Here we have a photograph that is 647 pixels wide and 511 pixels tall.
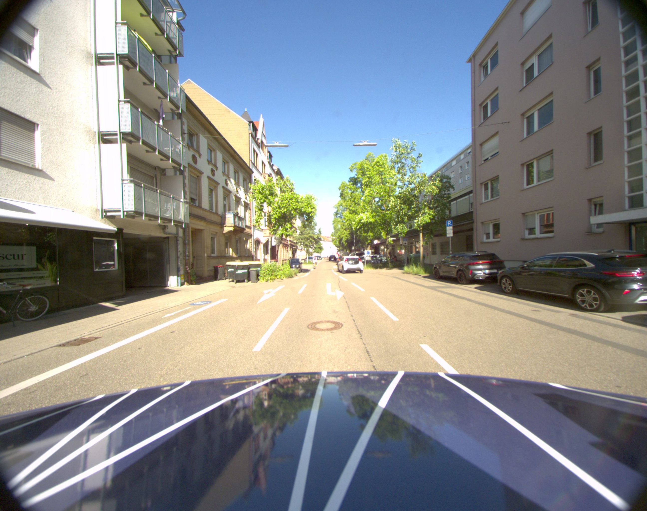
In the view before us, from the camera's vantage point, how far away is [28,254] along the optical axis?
20.5ft

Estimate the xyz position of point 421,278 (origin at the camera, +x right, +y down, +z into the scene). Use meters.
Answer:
(6.76, 1.40, 15.93)

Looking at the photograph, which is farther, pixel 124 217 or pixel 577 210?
pixel 577 210

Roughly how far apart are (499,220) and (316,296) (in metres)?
13.3

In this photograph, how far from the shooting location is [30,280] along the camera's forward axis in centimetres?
631

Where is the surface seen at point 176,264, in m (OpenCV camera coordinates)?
(-8.08, 0.35, 12.39)

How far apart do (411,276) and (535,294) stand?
10.1 meters

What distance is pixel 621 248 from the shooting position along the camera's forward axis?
842 centimetres

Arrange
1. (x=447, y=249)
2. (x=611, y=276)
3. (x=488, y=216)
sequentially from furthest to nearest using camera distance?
1. (x=447, y=249)
2. (x=488, y=216)
3. (x=611, y=276)

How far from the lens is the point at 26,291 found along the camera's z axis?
5816 millimetres

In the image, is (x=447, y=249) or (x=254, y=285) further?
(x=447, y=249)

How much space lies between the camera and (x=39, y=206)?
21.4ft

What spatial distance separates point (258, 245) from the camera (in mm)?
28332

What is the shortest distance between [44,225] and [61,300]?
281 cm

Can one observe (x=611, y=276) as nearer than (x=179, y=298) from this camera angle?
Yes

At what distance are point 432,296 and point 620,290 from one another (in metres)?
4.62

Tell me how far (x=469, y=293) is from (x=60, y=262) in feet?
47.3

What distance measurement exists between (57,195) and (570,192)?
1945cm

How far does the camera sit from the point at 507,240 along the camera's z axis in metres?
13.7

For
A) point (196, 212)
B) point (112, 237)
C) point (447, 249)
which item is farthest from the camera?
point (447, 249)

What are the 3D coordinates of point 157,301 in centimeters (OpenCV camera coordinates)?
(-691, 178, 939)

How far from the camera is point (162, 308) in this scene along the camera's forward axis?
27.0ft

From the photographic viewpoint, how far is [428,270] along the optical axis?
1691 centimetres
